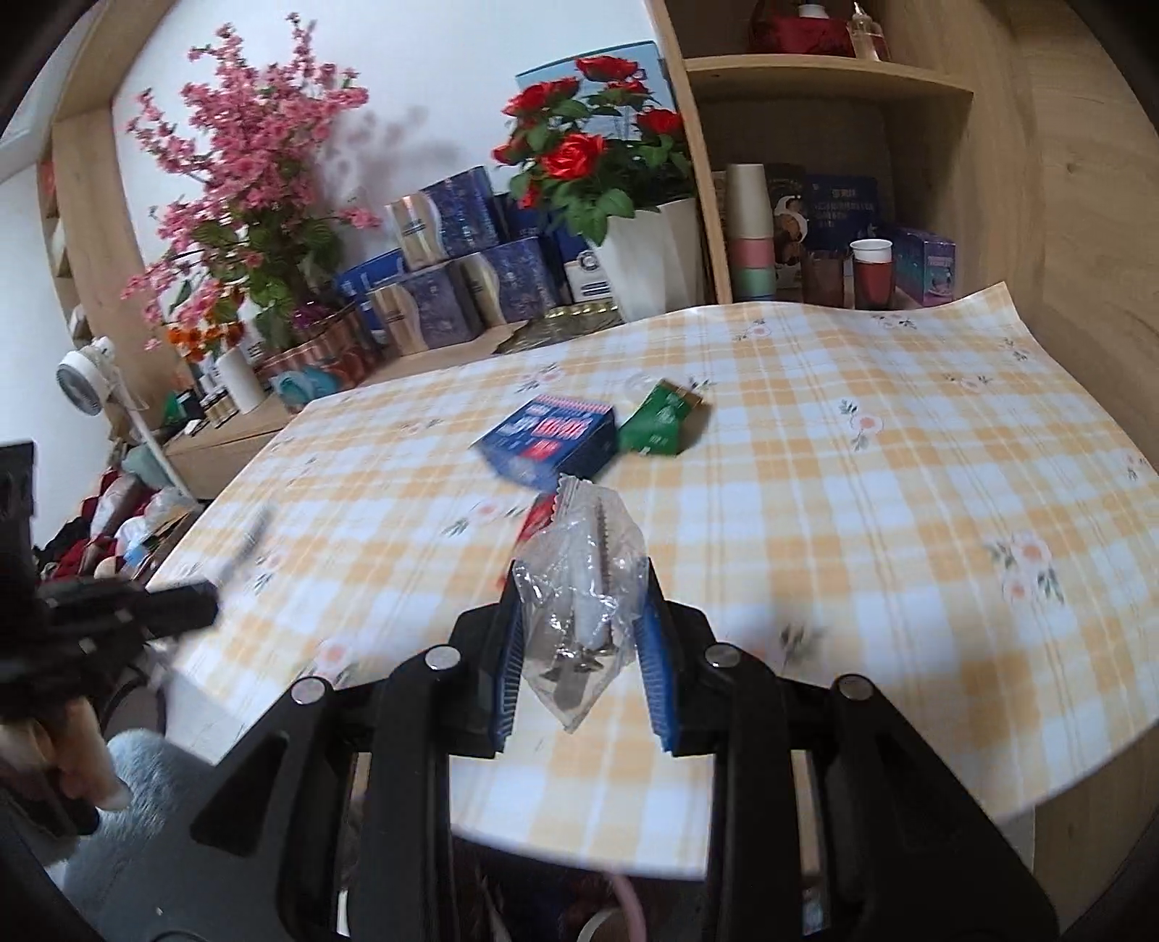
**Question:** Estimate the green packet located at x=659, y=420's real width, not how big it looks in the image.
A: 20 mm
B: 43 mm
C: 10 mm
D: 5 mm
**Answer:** B

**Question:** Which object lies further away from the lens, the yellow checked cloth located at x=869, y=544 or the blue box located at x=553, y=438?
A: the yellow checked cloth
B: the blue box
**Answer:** B

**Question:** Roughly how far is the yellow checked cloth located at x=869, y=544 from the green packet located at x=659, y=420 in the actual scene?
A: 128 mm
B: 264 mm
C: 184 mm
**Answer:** C

